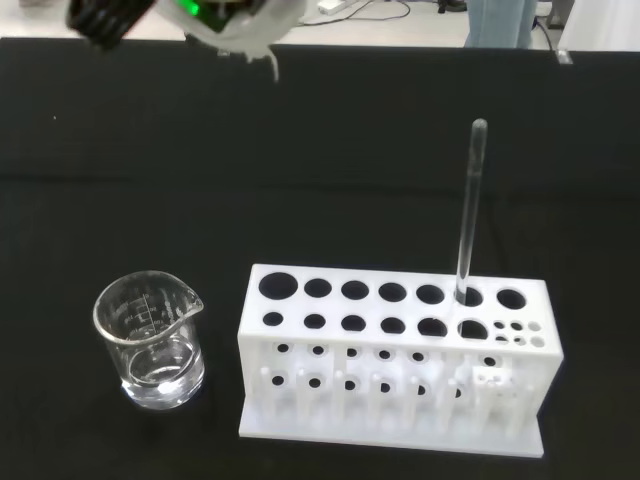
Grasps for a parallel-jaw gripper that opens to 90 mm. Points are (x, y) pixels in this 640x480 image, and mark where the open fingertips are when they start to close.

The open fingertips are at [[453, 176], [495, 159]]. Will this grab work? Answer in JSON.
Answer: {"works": true}

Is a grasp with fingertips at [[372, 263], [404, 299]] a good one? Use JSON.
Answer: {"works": false, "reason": "finger_hits_object"}

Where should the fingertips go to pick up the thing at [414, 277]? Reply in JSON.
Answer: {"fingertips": [[434, 149], [481, 191]]}

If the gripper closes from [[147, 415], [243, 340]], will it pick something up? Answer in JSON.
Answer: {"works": false, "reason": "misses"}

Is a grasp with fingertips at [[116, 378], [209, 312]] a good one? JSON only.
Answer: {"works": true}

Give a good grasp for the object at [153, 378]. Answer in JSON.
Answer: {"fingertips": [[92, 348], [212, 307]]}

